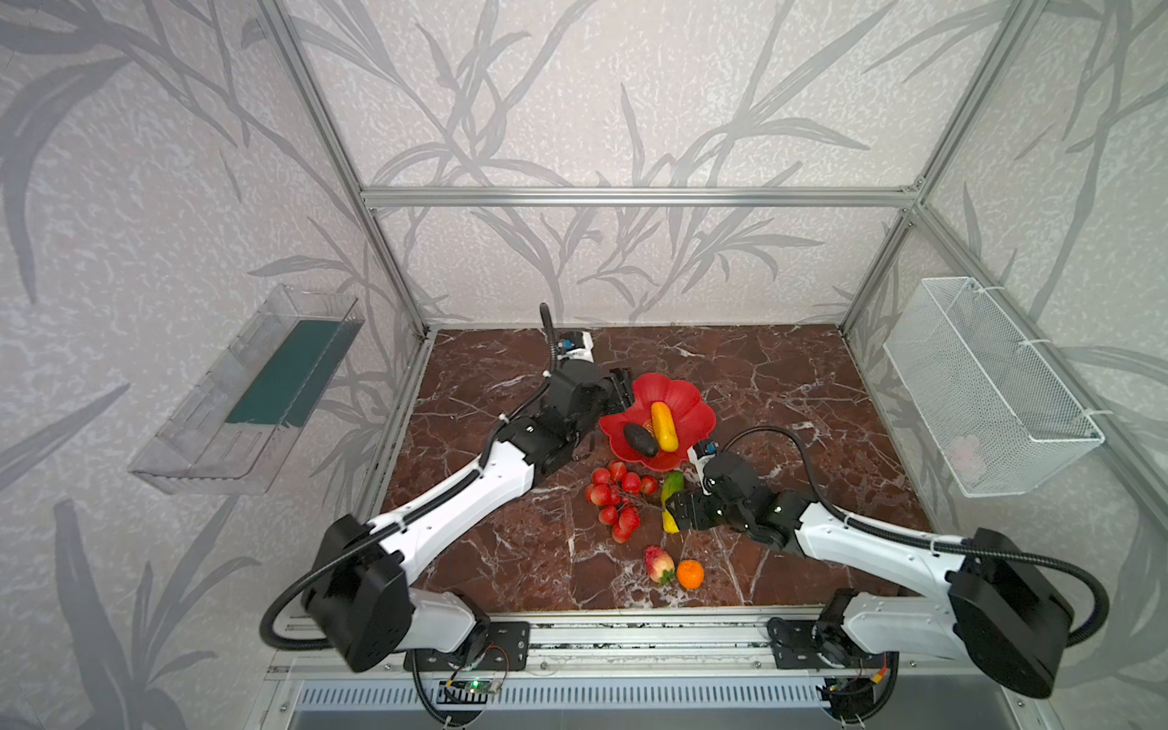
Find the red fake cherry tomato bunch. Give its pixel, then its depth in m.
(614, 490), 0.877 m
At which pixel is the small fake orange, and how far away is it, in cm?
(690, 573), 79.2 cm
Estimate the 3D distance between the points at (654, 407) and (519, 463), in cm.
53.1
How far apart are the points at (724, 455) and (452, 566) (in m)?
0.549
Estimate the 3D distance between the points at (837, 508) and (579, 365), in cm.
38.5
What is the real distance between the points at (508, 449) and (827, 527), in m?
0.412
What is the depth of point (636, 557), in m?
0.853
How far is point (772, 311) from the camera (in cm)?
125.7
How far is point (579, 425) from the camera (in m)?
0.629
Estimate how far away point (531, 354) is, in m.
1.181
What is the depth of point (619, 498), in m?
0.889
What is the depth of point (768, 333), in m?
1.237
